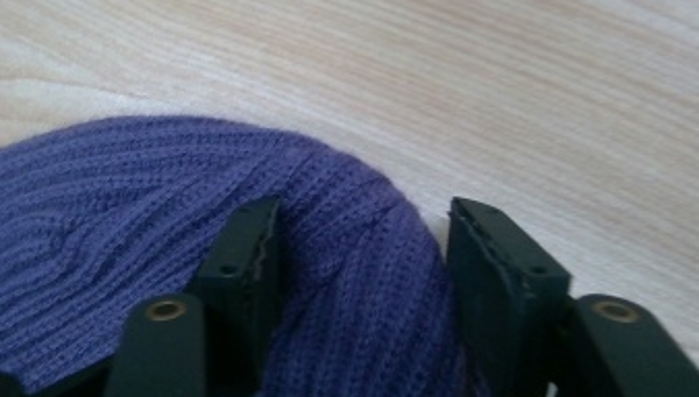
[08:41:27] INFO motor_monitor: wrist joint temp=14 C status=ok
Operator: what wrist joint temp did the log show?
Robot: the log shows a wrist joint temp of 14 C.
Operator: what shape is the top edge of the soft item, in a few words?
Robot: a rounded curve
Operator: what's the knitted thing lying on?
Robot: the knitted thing is lying on a pale surface with a wood grain look.
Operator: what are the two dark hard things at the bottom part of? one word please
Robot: gripper
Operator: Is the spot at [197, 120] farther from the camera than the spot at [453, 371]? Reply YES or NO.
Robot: YES
